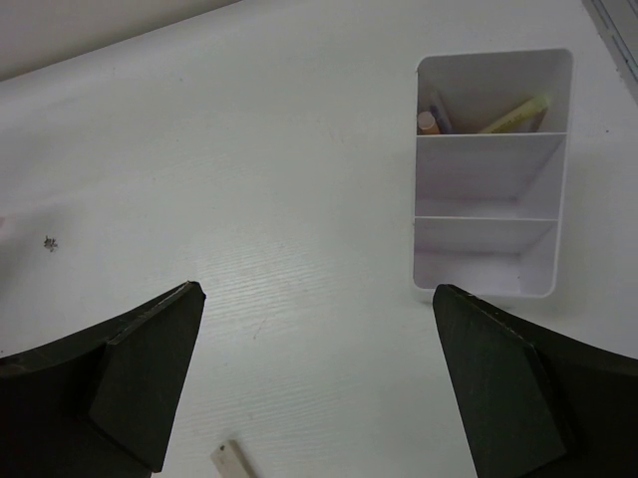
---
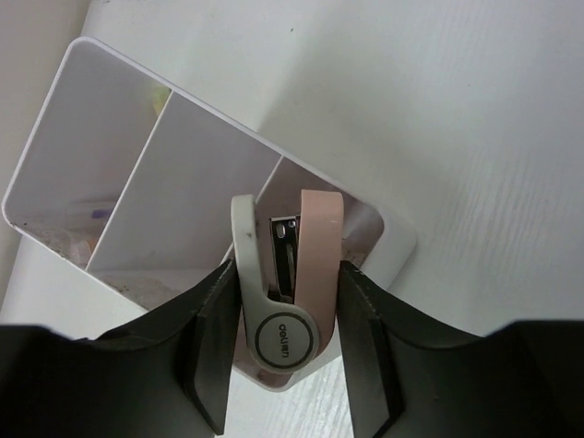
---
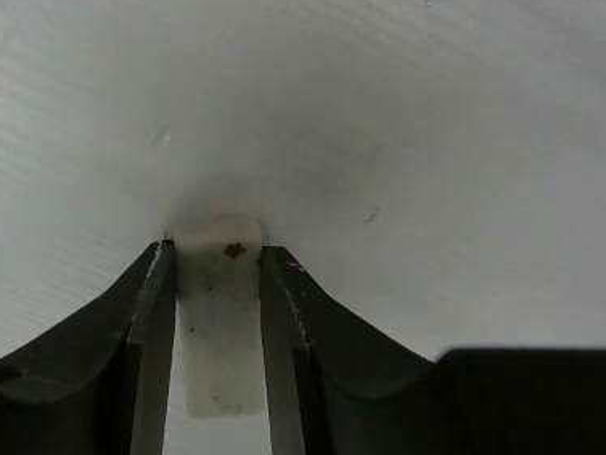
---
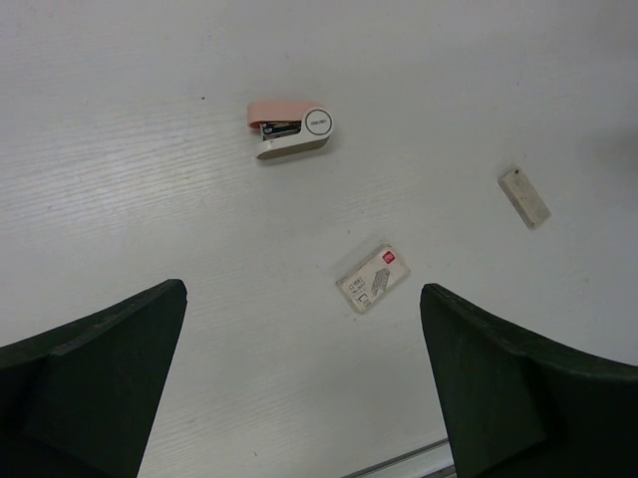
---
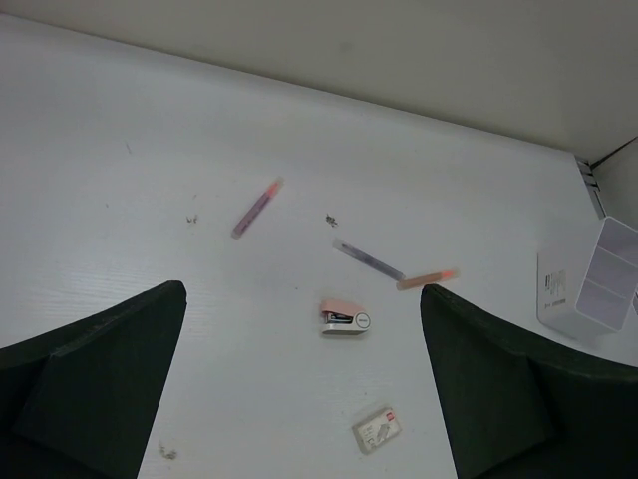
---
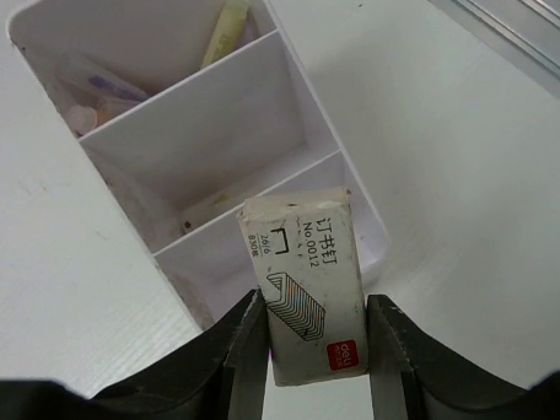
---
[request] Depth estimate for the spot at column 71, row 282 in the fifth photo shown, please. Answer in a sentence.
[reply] The spot at column 71, row 282 in the fifth photo shown has a depth from the camera of 43cm.
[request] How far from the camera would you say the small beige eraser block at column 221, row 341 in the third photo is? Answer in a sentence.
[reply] From where the picture was taken, the small beige eraser block at column 221, row 341 in the third photo is about 16cm away.
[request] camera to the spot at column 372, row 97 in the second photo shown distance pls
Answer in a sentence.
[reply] The spot at column 372, row 97 in the second photo shown is at a depth of 23cm.
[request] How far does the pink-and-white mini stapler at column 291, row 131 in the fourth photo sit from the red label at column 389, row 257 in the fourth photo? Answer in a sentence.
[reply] From the red label at column 389, row 257 in the fourth photo to the pink-and-white mini stapler at column 291, row 131 in the fourth photo it is 13cm.
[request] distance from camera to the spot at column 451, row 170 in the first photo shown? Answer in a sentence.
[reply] In camera coordinates, the spot at column 451, row 170 in the first photo shown has a depth of 30cm.
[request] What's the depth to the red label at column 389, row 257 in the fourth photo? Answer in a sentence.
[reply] The camera sees the red label at column 389, row 257 in the fourth photo at a depth of 32cm.
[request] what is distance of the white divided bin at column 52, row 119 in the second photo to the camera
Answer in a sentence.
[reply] The white divided bin at column 52, row 119 in the second photo has a depth from the camera of 16cm.
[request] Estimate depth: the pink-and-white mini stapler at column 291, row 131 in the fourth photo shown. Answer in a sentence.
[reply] The depth at the pink-and-white mini stapler at column 291, row 131 in the fourth photo shown is 30cm.
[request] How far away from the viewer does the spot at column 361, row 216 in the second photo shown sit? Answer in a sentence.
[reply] Along the camera's viewing axis, the spot at column 361, row 216 in the second photo shown is 21cm out.
